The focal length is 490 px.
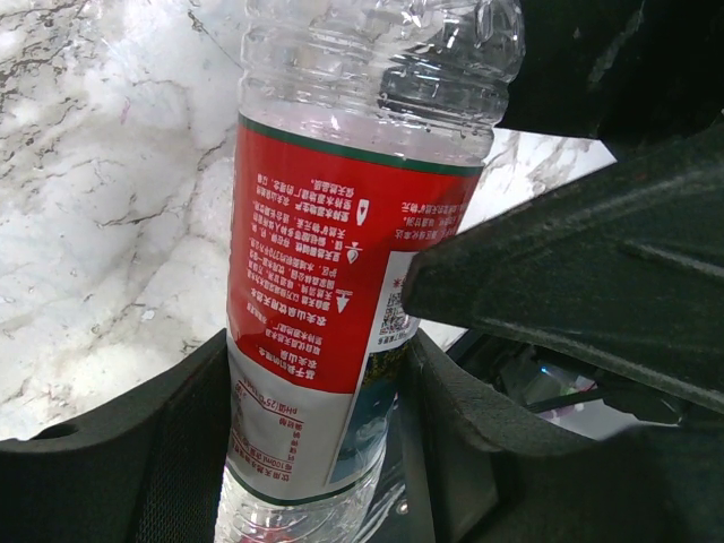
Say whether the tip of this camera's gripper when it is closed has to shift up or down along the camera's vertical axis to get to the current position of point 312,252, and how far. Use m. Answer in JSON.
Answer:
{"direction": "up", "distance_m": 0.024}

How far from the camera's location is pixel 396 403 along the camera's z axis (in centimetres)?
13.1

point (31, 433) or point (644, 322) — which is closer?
point (644, 322)

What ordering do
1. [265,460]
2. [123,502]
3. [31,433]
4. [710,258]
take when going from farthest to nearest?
[31,433], [265,460], [710,258], [123,502]

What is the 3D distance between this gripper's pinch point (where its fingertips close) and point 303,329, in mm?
44

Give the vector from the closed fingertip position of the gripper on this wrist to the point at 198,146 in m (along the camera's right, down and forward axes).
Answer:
(-0.061, -0.078, 0.073)

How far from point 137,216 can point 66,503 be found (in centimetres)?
18.3

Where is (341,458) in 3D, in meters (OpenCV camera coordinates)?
(-0.005, 0.047, 0.123)

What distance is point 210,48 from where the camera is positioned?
0.708 feet

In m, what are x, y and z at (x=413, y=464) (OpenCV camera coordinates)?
(0.011, 0.042, 0.106)

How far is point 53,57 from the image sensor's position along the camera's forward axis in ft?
0.600

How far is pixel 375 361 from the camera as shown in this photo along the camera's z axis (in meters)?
0.112

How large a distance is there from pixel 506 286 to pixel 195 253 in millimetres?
181

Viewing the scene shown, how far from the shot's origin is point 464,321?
0.089m

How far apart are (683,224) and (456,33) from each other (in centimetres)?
5.0

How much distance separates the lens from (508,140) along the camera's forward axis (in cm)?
34.2

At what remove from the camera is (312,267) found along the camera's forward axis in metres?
0.100

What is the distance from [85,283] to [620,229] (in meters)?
0.205

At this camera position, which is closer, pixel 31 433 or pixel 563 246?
pixel 563 246

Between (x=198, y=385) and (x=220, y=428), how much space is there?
0.72 inches

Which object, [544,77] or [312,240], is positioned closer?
[312,240]

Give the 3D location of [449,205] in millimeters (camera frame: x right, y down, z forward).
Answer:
(18, -14, 103)

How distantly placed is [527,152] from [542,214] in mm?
303

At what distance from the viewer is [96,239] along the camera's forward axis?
20.5 cm

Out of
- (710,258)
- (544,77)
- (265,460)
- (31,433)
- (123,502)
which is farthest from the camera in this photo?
(31,433)

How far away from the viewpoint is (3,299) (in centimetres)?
18.9

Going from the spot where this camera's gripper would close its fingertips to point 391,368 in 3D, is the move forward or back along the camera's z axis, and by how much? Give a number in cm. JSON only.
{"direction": "back", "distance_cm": 3.1}
